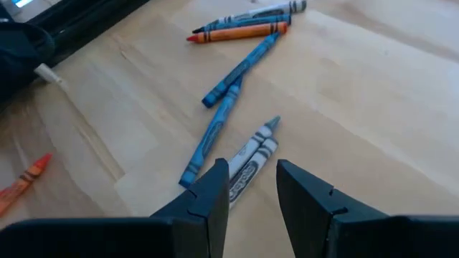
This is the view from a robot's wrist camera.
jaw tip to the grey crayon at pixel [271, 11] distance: 17 centimeters
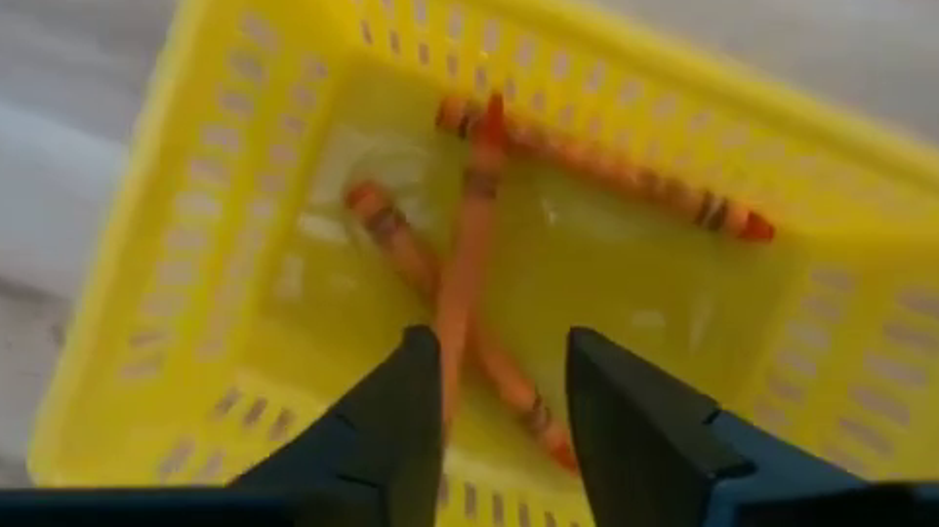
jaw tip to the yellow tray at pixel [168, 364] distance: 8 centimeters
